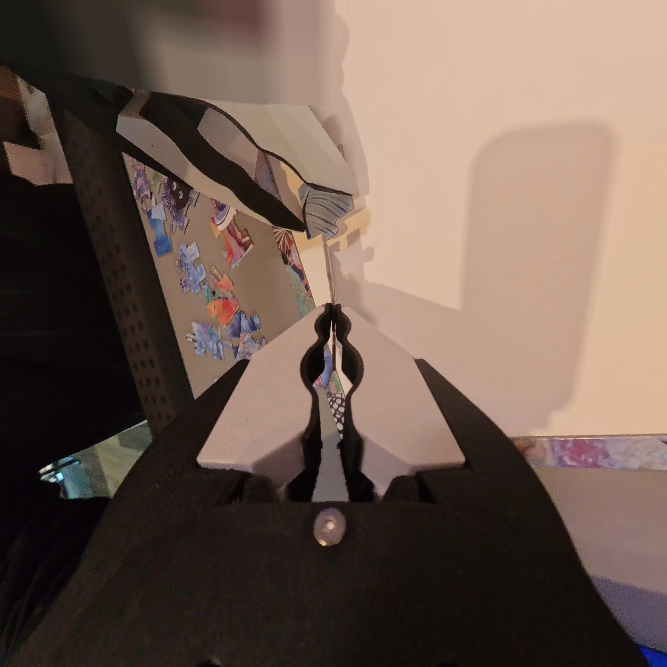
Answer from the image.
- farther from camera: the surface at (115,452) or the surface at (559,475)?
= surface at (115,452)
- Which is farther from the spot the photo was taken from, the surface at (416,401) or the surface at (369,169)?
= surface at (369,169)
- I want to know how far the surface at (238,463) is from the surface at (545,453). Give it in millimeters. Leave out the unit.
= 146
- Is it the surface at (545,453) or the surface at (238,463) that's closer to the camera?
= surface at (238,463)
- Now find how far the surface at (115,452) is from the surface at (512,295). Give it in millimeters. Leave out the unit.
= 3383
- So how far away from us is the surface at (512,295) in this picture, in millimeters? Leave out the unit.
= 131
